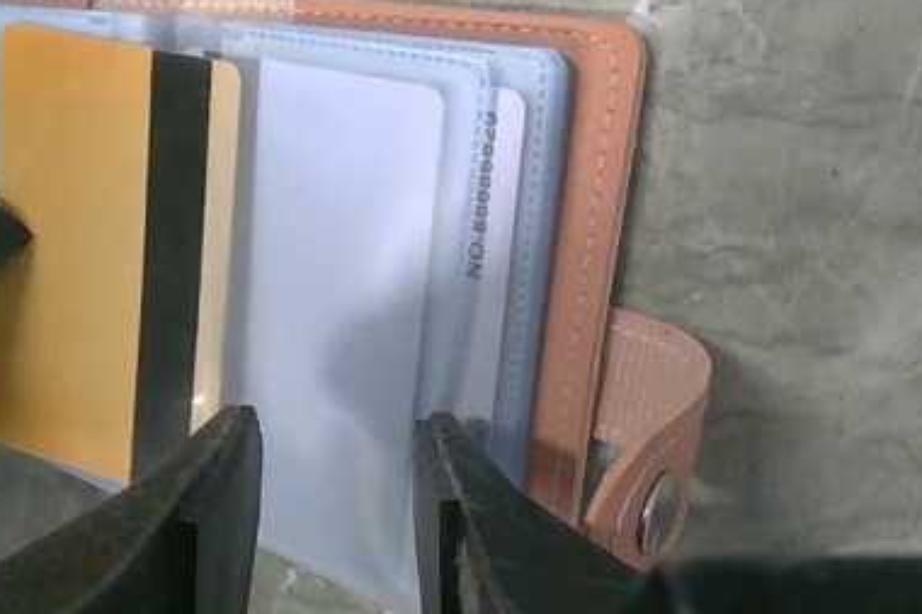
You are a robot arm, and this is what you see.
distance camera the yellow credit card at pixel (120, 134) 6.7 inches
longest dimension the yellow credit card at pixel (120, 134) 3.4 inches
